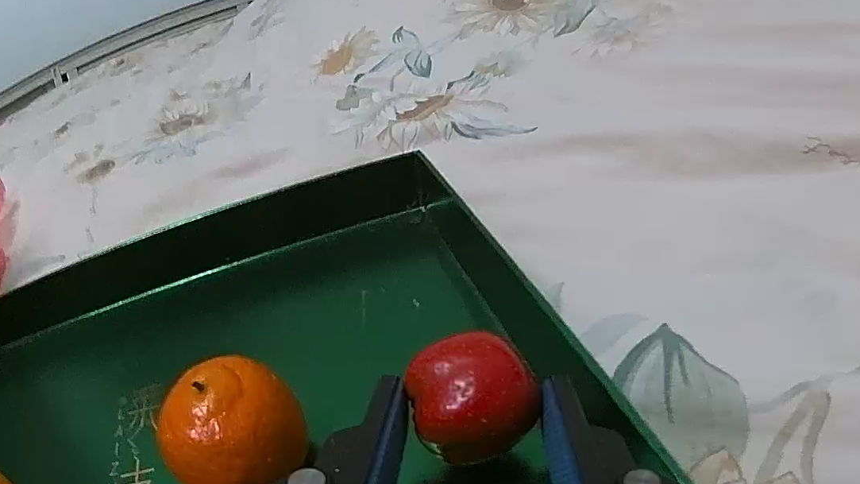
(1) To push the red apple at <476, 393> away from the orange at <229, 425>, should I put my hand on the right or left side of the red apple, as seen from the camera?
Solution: left
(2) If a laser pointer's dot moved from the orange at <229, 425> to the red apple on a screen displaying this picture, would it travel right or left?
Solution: right
